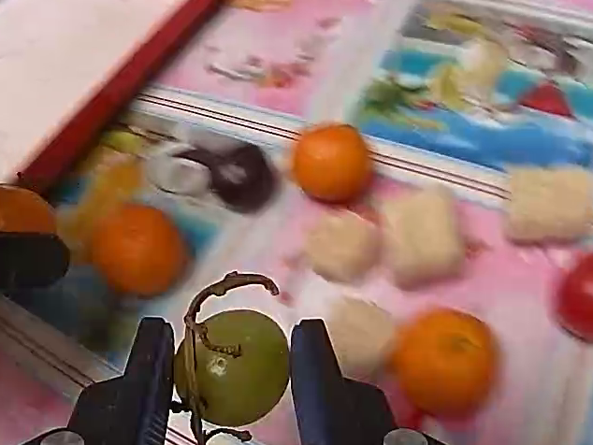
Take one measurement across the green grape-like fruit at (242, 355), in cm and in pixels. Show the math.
True size ≈ 2.6 cm
Edge pixels: (242, 309), (242, 425)
Size in the image = 425 − 309 = 116 px
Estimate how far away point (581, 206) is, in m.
0.195
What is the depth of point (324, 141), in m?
0.238
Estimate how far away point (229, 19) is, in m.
0.371
